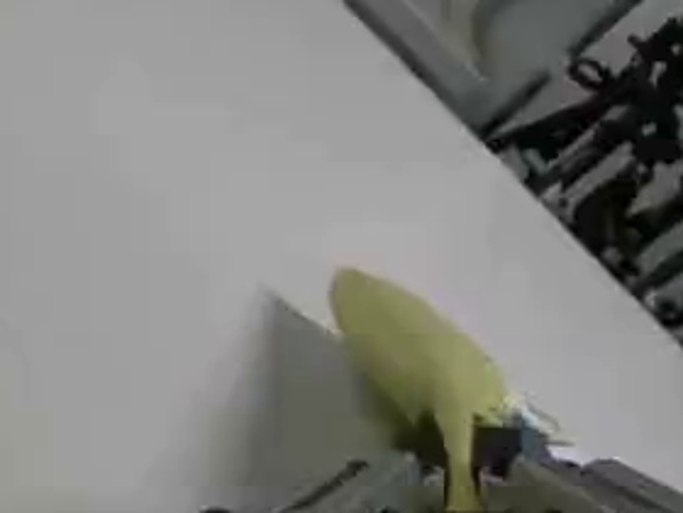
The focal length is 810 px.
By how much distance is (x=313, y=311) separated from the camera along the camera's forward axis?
28.3 centimetres

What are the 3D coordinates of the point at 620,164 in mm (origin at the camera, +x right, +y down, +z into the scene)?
(402, -132, 1127)

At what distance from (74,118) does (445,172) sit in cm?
27.7

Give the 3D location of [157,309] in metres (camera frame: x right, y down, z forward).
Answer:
(-0.050, 0.014, 0.226)

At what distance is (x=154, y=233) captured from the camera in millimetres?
246

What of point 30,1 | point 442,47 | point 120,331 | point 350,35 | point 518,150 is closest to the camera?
point 120,331

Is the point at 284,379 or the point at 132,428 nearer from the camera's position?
the point at 132,428

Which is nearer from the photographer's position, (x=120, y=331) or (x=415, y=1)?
(x=120, y=331)

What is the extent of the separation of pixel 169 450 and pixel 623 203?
0.994 meters

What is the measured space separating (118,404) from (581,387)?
300 mm

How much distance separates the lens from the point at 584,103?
1.269m

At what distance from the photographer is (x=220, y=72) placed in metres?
0.349

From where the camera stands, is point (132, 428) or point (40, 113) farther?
point (40, 113)

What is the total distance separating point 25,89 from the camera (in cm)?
24.5

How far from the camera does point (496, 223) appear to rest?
0.500 m

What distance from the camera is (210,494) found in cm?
19.9

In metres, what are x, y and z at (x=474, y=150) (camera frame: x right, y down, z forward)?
(0.095, -0.076, 0.567)

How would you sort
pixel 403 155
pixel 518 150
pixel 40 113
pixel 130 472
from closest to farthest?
pixel 130 472 → pixel 40 113 → pixel 403 155 → pixel 518 150

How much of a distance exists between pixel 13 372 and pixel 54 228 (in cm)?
4.9

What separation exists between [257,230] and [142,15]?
108 mm

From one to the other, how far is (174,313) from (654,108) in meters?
1.053

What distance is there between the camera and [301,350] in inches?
10.36

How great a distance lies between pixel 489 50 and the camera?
42.83 inches
